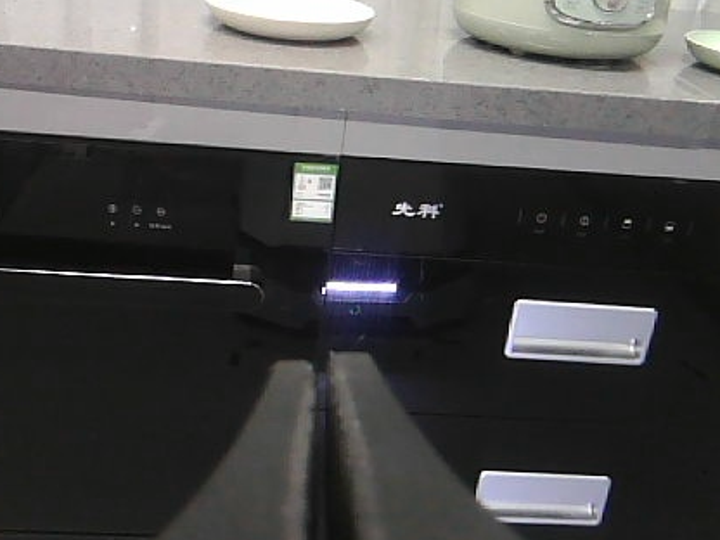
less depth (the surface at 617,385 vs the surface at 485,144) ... surface at 485,144
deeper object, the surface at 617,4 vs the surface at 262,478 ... surface at 617,4
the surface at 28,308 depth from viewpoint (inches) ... 35.3
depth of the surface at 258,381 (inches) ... 38.4
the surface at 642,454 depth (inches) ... 42.5
